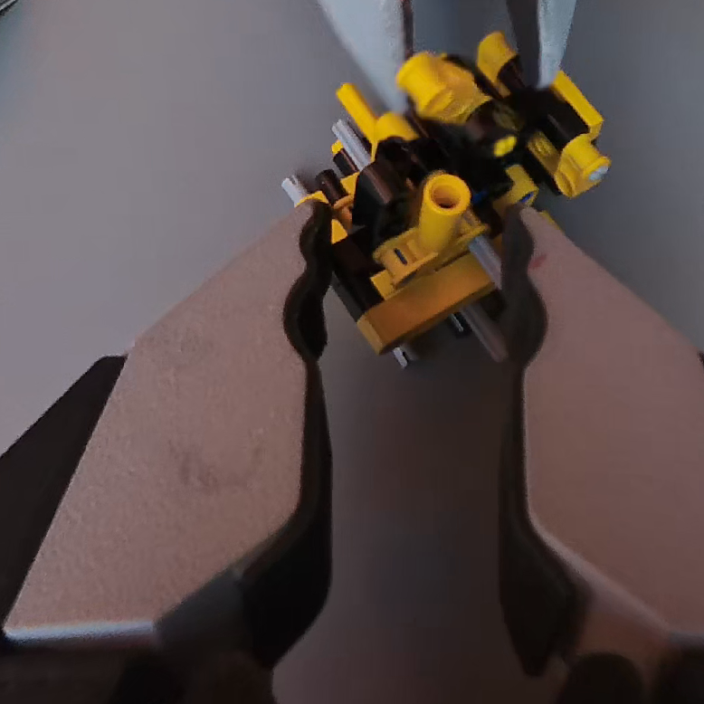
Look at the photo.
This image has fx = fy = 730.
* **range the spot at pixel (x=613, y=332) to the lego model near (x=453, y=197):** 4.5 centimetres
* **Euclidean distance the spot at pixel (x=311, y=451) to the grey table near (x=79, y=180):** 13.1 centimetres
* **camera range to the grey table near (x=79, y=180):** 18.4 centimetres
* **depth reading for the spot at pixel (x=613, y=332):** 9.5 centimetres
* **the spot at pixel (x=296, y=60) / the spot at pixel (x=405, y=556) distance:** 13.3 centimetres
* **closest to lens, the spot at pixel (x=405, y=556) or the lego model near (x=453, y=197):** The lego model near (x=453, y=197)
